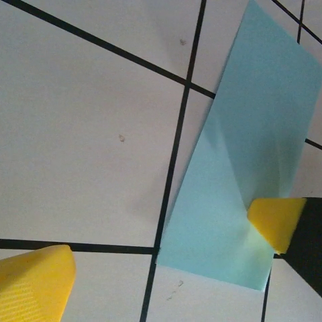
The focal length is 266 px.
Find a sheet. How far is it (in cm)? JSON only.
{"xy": [254, 147], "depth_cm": 19.5}
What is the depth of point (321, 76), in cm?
25.1
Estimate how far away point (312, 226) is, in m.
0.14
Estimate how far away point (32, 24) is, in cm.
11.6
